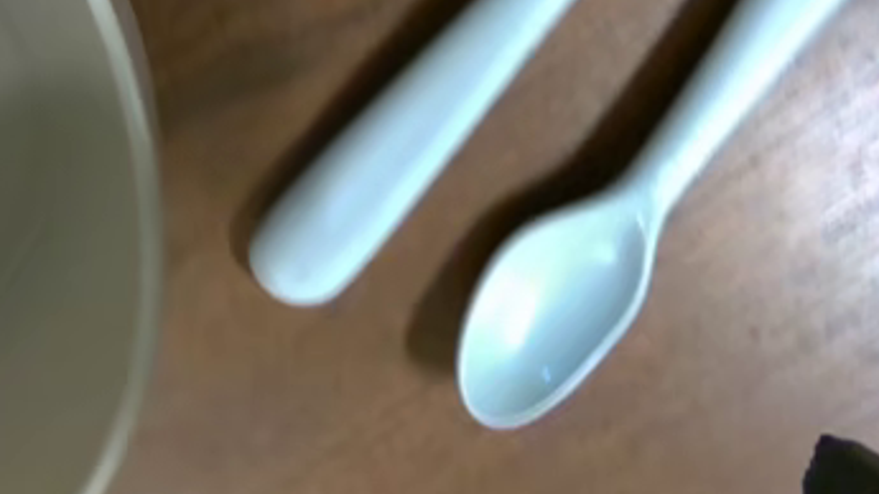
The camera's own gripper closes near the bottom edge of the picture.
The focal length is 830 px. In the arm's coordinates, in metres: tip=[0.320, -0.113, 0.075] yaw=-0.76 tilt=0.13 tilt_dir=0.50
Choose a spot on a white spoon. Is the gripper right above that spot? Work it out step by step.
White spoon: pixel (556, 304)
Where the gripper would land: (351, 247)
Gap right in the picture ≈ 0.044 m
Gap up in the picture ≈ -0.014 m
Picture right, in the arm's axes = (cos(yaw), sin(yaw)) = (cos(-0.76), sin(-0.76)) = (0.725, -0.689)
Picture up, in the arm's axes = (-sin(yaw), cos(yaw)) = (0.689, 0.725)
Move = gap right × picture right + gap up × picture up = 0.044 × (0.725, -0.689) + (-0.014) × (0.689, 0.725) = (0.022, -0.040) m
Goal = tip + move = (0.320, -0.113) + (0.022, -0.040) = (0.342, -0.153) m
Distance to move = √(0.022² + (-0.040)²) = 0.046 m
Lined up (within 0.02 m)? 0.046 ≥ 0.02, so no
